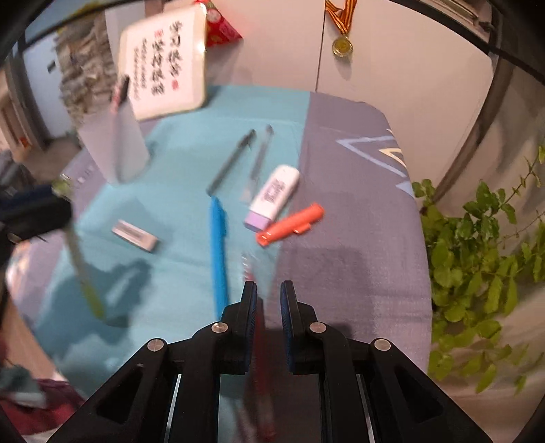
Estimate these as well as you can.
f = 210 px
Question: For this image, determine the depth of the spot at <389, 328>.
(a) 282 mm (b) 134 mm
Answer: (b) 134 mm

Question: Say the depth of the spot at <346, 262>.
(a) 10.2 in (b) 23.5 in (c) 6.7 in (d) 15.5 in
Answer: (c) 6.7 in

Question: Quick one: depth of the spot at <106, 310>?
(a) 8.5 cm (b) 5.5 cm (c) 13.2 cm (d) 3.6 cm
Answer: (c) 13.2 cm

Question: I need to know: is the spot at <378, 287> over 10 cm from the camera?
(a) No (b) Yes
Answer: (b) Yes

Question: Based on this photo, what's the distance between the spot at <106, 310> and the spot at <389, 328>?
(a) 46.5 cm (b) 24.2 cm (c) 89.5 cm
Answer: (b) 24.2 cm

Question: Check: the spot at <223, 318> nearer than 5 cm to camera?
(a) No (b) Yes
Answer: (a) No

